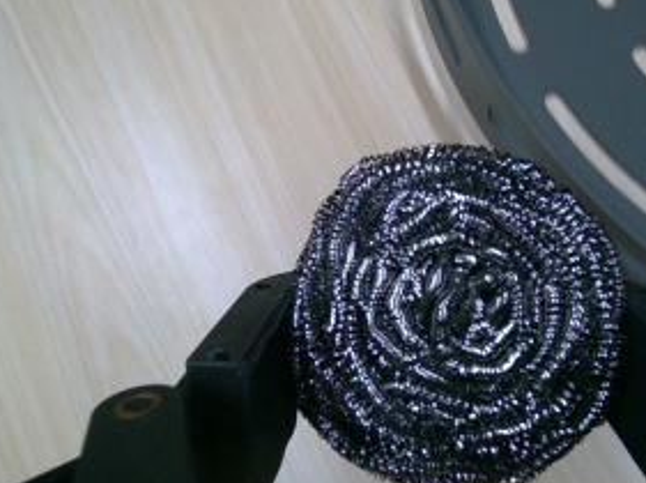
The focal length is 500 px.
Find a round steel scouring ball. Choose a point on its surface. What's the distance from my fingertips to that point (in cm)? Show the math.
Where the fingertips would meet: at (436, 297), depth ~ 11.2 cm
Round steel scouring ball: at (460, 304), depth ~ 6.8 cm
Ahead = object depth - fingertip depth = 6.8 - 11.2 = -4.4 cm
Right of the fingertips ~ 0.0 cm
Down from the fingertips ~ -0.2 cm
Straight-line distance = sqrt(ahead**2 + right**2 + down**2) = sqrt((-4.4)**2 + 0.0**2 + (-0.2)**2) = 4.4 cm
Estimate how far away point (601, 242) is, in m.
0.07
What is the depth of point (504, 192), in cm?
7.1
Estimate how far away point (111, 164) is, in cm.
20.1
